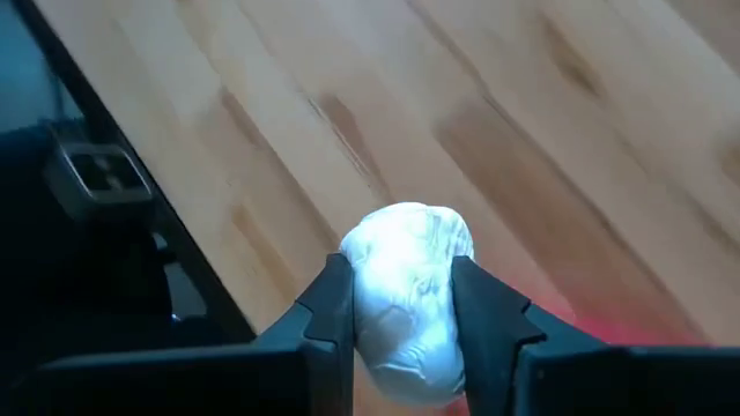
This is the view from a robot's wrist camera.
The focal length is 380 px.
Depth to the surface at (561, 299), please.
8.2 inches.
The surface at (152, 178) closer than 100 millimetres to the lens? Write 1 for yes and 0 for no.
0
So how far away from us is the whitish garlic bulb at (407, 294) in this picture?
3.6 inches.
